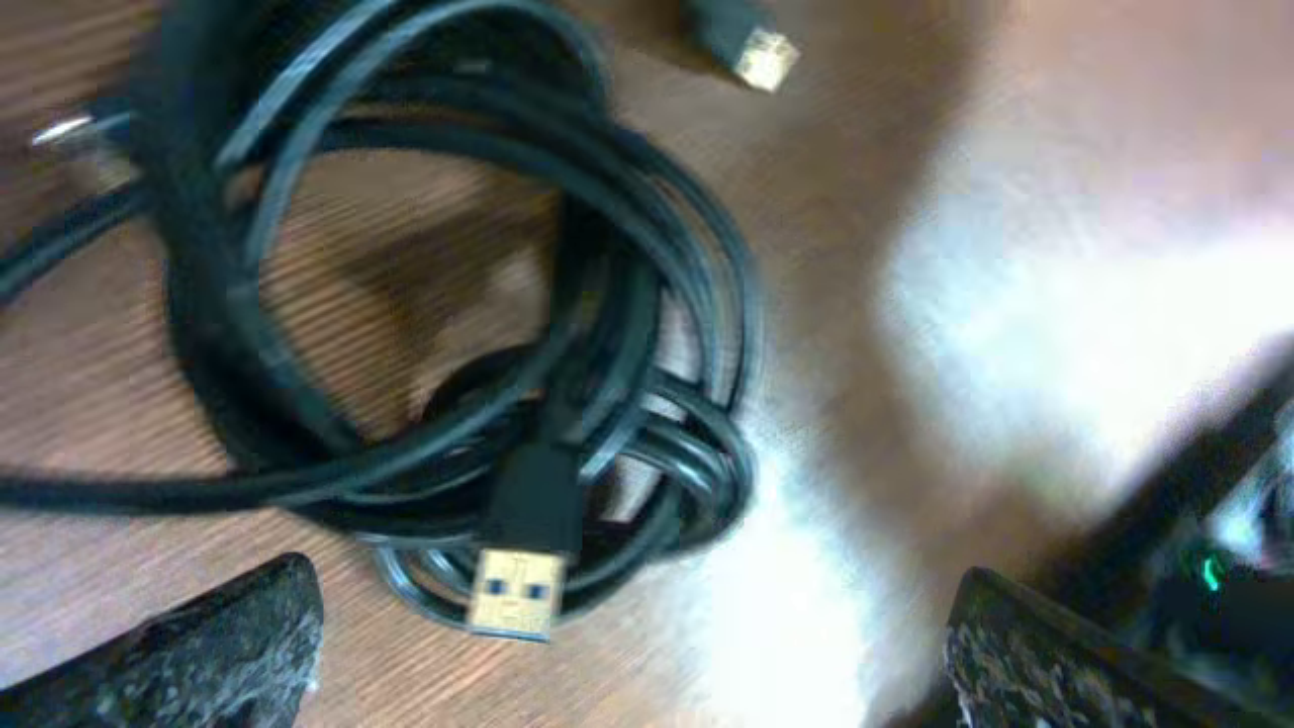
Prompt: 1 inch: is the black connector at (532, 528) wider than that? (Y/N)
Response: N

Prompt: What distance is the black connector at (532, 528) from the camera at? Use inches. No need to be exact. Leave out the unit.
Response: 4

